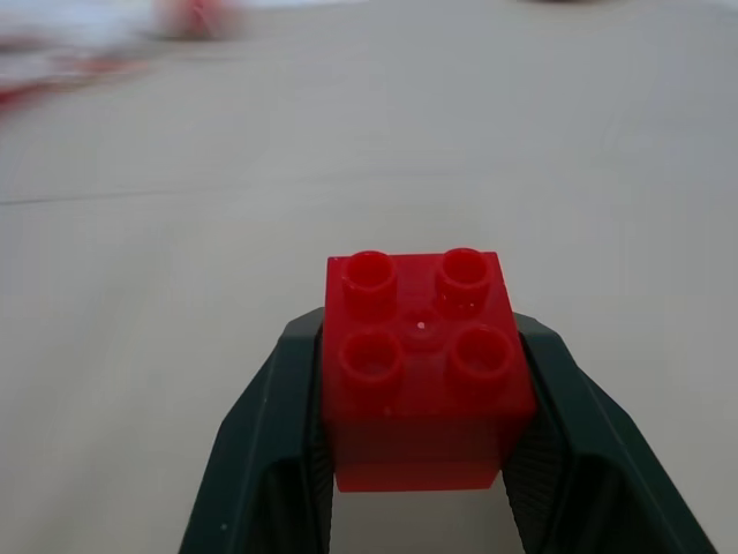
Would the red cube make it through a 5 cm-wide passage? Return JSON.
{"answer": true}
